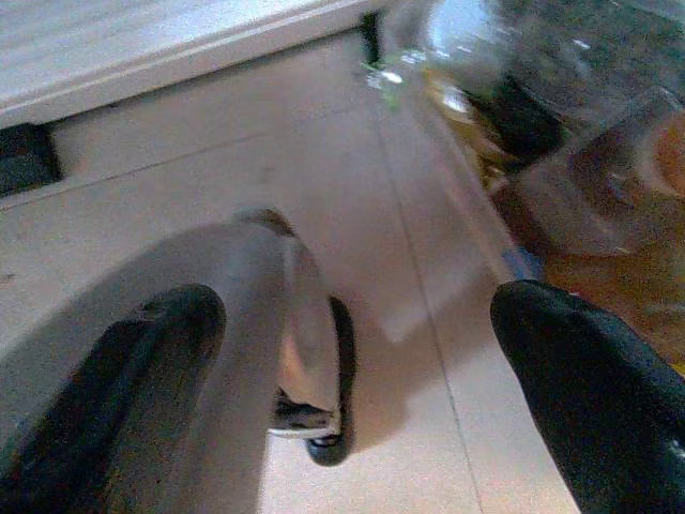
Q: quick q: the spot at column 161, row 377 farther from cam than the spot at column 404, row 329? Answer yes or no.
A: no
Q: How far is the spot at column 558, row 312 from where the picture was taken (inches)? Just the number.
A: 3.1
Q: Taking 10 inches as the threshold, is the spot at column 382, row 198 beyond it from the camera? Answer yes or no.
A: yes
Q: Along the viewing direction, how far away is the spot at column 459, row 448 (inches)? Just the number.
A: 20.8
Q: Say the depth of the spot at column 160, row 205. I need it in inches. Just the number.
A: 22.6
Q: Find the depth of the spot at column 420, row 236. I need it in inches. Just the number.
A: 21.3
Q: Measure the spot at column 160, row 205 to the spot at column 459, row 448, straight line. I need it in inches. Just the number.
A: 19.4
